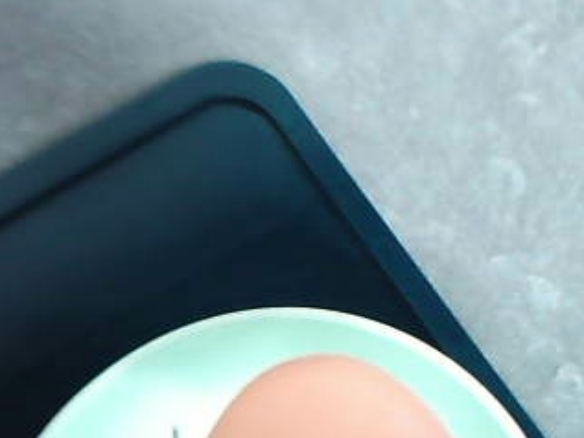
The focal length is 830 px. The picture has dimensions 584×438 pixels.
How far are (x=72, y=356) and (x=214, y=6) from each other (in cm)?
12.9

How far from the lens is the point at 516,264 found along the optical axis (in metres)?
0.28

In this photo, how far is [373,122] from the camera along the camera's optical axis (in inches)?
11.38

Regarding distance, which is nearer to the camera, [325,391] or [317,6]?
[325,391]

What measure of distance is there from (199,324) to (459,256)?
0.11 m

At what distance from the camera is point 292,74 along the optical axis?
0.956ft

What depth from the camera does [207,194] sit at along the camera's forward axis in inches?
10.73

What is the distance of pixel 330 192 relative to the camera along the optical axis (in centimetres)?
27.3

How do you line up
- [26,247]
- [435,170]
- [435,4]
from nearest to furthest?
1. [26,247]
2. [435,170]
3. [435,4]

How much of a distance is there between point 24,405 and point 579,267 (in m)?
0.18

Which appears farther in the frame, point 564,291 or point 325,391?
point 564,291

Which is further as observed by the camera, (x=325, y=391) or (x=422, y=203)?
(x=422, y=203)

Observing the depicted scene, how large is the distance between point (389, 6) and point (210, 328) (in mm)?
156

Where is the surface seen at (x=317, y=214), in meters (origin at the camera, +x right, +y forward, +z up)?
(0.008, 0.273, 0.001)

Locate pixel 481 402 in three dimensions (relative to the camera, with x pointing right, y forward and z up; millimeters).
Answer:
(46, 199, -45)

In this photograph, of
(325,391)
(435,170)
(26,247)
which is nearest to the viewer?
(325,391)

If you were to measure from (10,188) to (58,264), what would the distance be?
0.03m

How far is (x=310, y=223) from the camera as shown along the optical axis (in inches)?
10.72

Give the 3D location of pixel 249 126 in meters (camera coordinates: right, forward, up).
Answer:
(-0.014, 0.281, 0.031)

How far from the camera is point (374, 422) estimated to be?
106 mm

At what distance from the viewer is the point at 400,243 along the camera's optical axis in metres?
0.27

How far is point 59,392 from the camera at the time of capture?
0.25m

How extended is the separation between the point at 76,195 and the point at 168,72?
5.3 cm
